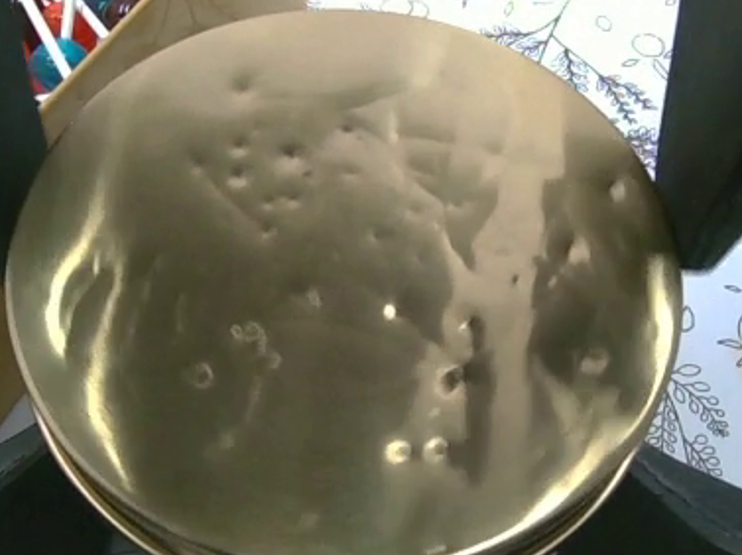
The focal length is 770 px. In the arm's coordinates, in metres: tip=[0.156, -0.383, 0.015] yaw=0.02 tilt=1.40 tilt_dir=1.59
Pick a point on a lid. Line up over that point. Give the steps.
Lid: pixel (345, 272)
Spot straight below the gripper: (333, 413)
Error right in the image: about 0.001 m
Error up in the image: about -0.009 m (as if seen from straight overhead; perspective puts the point's pixel above the landing spot)
Image right, in the arm's axes = (cos(yaw), sin(yaw)) = (cos(0.02), sin(0.02)) = (1.000, 0.020)
Image up, in the arm's axes = (-sin(yaw), cos(yaw)) = (-0.020, 1.000)
Move = error right * image right + error up * image up = 0.001 * (1.000, 0.020) + (-0.009) * (-0.020, 1.000) = (0.001, -0.009) m
New position = tip + move = (0.156, -0.383) + (0.001, -0.009) = (0.157, -0.392) m
Distance to move = sqrt(0.001^2 + (-0.009)^2) = 0.009 m
Lined up before the move (within 0.02 m)? 0.009 < 0.02, so yes
